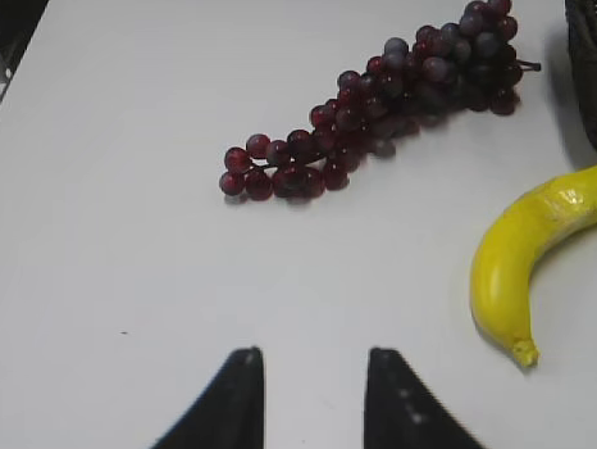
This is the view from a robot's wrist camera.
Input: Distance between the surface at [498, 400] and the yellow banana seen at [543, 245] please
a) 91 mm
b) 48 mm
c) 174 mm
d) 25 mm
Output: a)
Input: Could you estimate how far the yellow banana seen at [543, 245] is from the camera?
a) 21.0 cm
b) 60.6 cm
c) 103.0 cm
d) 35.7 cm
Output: d)
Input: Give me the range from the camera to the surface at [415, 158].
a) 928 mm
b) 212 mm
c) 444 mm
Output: c)
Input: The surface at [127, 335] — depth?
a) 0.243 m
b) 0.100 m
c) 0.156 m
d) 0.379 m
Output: d)
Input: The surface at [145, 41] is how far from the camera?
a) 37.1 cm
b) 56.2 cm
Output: b)
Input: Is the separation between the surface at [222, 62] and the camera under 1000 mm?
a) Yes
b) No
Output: a)
